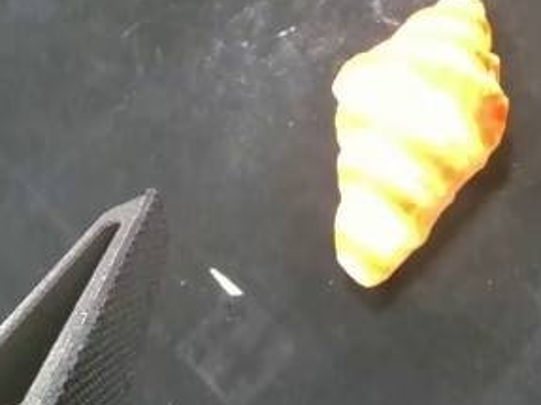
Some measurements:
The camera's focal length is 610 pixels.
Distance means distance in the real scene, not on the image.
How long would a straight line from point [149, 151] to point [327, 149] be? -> Around 10.8 centimeters
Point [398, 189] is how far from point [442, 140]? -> Around 2.9 centimeters
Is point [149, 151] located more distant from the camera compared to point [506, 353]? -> Yes
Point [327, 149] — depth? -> Around 32.9 centimeters
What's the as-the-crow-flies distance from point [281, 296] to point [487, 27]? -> Around 17.1 centimeters
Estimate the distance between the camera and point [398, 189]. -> Around 27.0 centimeters
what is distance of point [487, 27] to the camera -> Around 30.5 centimeters
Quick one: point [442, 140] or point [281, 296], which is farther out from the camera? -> Point [281, 296]
